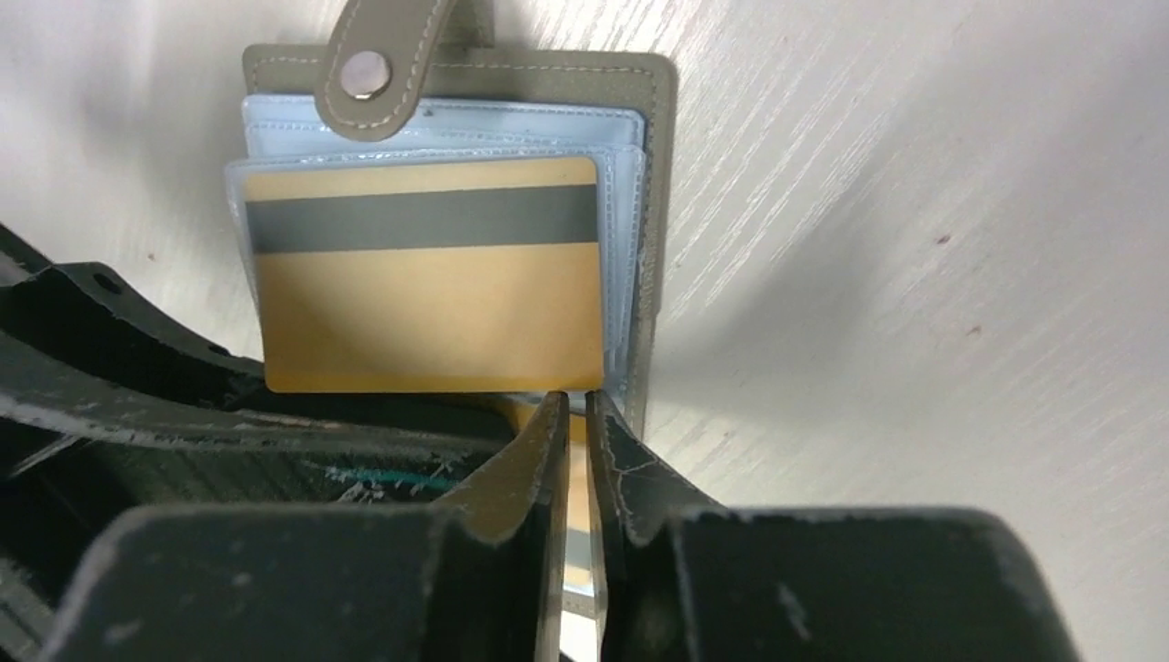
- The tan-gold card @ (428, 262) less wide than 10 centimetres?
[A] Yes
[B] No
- [A]
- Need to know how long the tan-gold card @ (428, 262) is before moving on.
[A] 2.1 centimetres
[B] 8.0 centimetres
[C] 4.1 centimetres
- [B]
